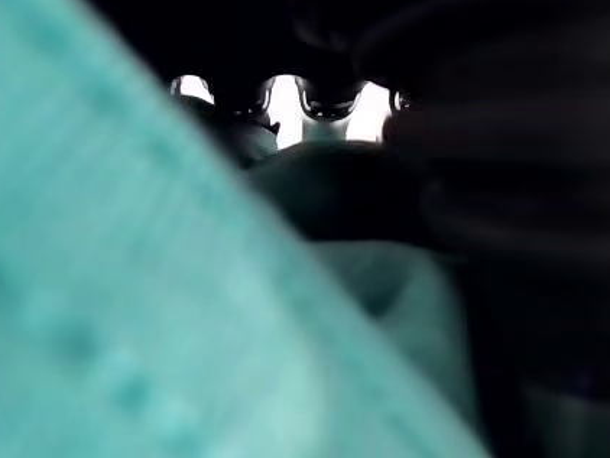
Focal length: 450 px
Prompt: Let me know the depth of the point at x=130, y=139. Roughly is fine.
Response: Depth: 0.07 meters.

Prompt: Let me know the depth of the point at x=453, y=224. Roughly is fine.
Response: Depth: 0.07 meters.

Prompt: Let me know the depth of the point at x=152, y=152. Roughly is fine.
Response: Depth: 0.07 meters.

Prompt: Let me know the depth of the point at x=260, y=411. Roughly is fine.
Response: Depth: 0.07 meters.

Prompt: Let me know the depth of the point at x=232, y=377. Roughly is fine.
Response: Depth: 0.07 meters.

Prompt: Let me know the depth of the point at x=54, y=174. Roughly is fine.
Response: Depth: 0.07 meters.

